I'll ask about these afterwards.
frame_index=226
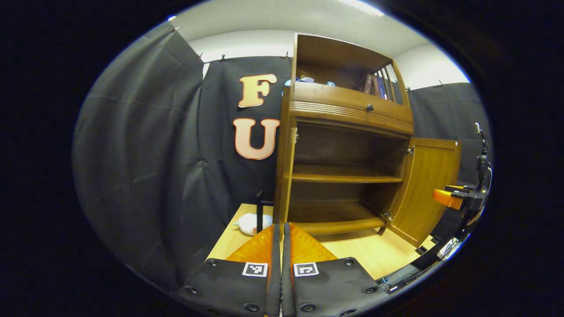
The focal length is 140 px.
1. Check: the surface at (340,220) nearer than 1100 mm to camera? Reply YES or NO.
YES
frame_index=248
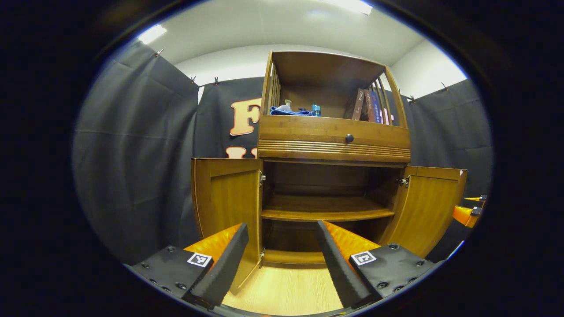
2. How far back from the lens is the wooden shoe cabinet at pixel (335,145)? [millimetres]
About 412 mm
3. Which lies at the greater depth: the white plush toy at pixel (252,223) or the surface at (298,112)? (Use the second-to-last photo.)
The white plush toy at pixel (252,223)
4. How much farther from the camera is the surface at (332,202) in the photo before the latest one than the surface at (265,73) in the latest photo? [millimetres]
378 mm
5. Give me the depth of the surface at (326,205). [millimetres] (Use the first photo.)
About 826 mm
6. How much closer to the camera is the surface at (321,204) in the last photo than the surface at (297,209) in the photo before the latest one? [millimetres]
171 mm
